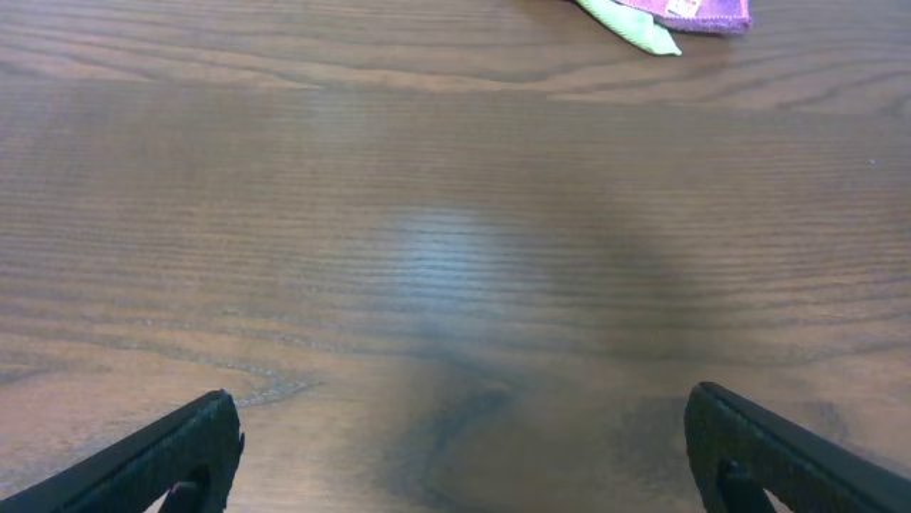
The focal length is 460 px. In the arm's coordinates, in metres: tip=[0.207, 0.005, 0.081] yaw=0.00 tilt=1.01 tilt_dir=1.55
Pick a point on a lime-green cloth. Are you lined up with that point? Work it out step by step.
Lime-green cloth: at (631, 22)
Spot straight below the gripper: (443, 482)
Gap right in the image ~ 0.120 m
Gap up in the image ~ 0.277 m
Image right, in the arm's axes = (cos(yaw), sin(yaw)) = (cos(0.00), sin(0.00)) = (1.000, 0.000)
Image up, in the arm's axes = (-sin(yaw), cos(yaw)) = (0.000, 1.000)
Move = gap right * image right + gap up * image up = 0.120 * (1.000, 0.000) + 0.277 * (0.000, 1.000) = (0.120, 0.277) m
New position = tip + move = (0.207, 0.005) + (0.120, 0.277) = (0.327, 0.282) m
Distance to move = sqrt(0.120**2 + 0.277**2) = 0.302 m
Lined up (within 0.02 m)? 0.302 >= 0.02, so no
